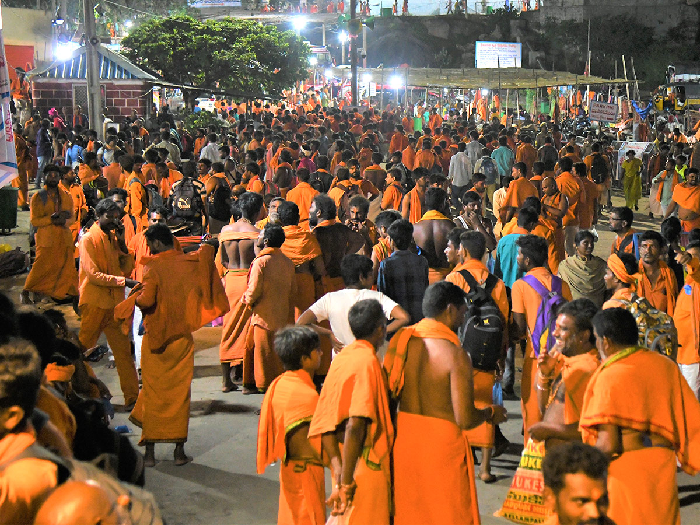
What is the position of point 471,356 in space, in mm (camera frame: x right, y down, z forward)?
(731, 566, 5312)

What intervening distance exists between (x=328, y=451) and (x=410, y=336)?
0.64 meters

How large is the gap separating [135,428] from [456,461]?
3.43 metres

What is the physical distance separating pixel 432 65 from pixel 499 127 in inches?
1429

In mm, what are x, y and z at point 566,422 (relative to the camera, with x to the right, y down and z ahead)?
(1007, 744, 4086)

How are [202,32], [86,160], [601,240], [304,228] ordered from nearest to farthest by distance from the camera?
[304,228]
[86,160]
[601,240]
[202,32]

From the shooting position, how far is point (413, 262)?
6297 mm

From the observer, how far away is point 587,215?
462 inches

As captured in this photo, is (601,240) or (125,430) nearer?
(125,430)

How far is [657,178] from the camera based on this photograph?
50.0 ft

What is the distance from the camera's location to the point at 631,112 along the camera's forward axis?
33.8 meters

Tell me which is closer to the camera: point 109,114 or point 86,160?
point 86,160

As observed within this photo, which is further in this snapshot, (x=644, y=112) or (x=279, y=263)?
(x=644, y=112)

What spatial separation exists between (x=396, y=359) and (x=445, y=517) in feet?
2.45

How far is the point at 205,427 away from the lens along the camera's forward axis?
668 cm

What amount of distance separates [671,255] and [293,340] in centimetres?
447

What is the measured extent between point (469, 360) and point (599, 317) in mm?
606

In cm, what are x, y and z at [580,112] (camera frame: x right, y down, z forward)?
(1075, -702, 4106)

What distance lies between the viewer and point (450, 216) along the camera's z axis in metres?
8.80

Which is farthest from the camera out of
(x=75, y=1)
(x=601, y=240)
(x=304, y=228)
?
(x=75, y=1)

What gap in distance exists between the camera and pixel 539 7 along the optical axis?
57.7 meters

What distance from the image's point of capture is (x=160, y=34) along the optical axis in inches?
1093

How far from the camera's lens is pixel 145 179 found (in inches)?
454
